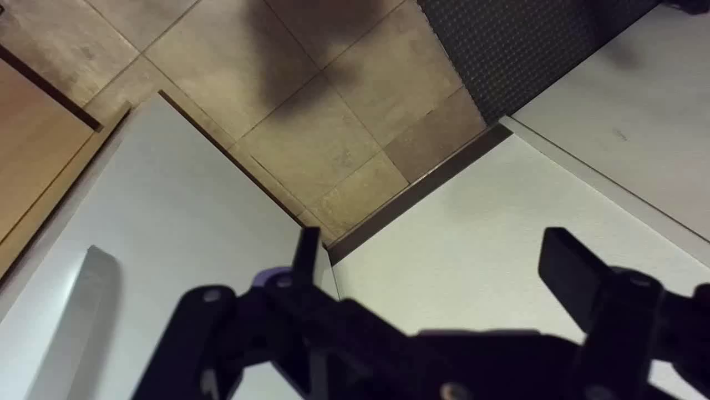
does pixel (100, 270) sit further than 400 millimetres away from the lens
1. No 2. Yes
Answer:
2.
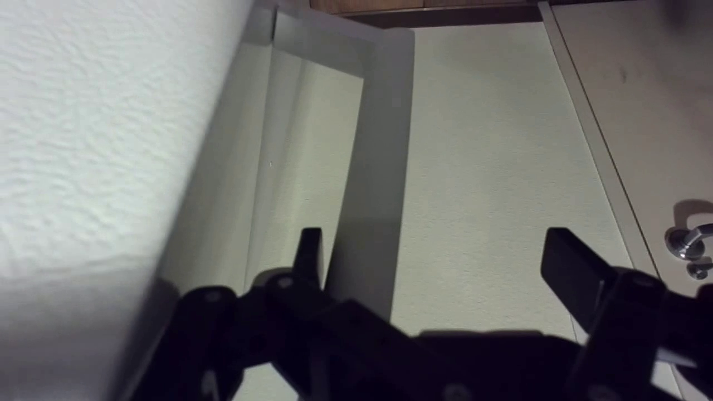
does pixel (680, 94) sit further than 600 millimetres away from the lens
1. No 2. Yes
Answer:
2.
